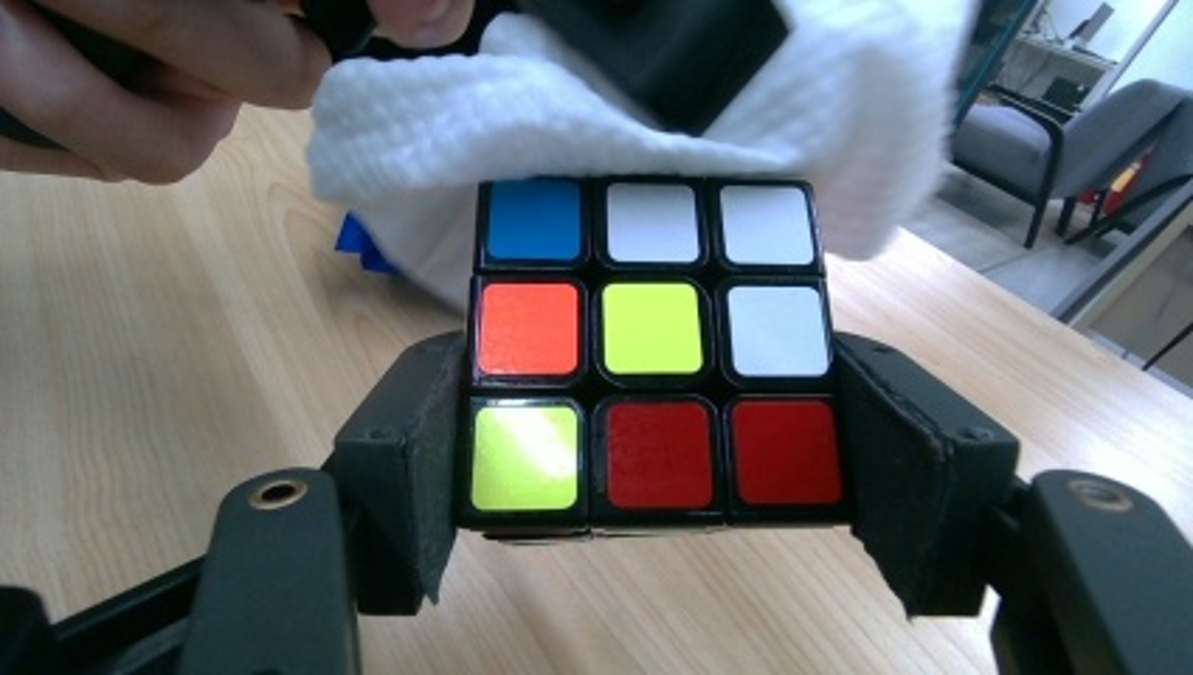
**To pick up the scrambled puzzle cube, how wide is it across?**
2.1 in

